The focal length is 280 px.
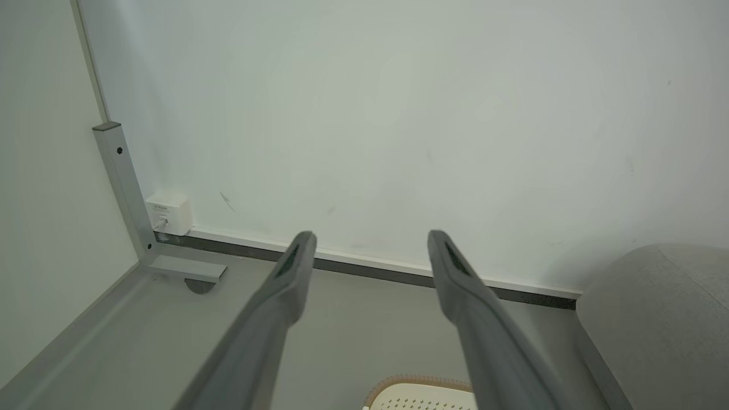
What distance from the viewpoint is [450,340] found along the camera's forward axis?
0.65m

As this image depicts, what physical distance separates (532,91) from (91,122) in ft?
2.59

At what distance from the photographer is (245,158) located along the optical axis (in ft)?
2.08

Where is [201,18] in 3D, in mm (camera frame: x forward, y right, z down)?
(497, -300, -370)

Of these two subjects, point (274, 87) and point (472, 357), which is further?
point (274, 87)

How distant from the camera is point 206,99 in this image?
572mm

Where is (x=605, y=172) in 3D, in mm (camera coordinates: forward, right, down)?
(581, 520, -97)

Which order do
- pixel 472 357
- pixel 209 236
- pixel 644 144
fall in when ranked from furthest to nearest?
1. pixel 209 236
2. pixel 644 144
3. pixel 472 357

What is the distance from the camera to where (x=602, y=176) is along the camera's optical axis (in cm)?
58.6

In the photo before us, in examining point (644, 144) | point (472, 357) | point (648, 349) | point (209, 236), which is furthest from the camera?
point (209, 236)

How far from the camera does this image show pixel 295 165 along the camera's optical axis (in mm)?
631

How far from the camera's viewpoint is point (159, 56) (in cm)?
53.5

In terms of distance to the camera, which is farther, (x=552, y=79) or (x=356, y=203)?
(x=356, y=203)

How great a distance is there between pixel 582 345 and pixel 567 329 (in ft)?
0.41

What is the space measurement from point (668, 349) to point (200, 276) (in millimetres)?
884

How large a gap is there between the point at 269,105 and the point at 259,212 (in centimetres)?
26.7

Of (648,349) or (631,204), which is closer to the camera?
(648,349)

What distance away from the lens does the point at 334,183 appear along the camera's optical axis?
64.8 cm

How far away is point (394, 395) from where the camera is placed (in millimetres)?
407

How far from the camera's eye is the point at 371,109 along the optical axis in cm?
55.7

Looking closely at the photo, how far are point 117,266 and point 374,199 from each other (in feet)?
1.83

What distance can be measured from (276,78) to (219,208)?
36.1cm

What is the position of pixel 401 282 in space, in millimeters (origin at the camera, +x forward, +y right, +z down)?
(789, 107, 185)
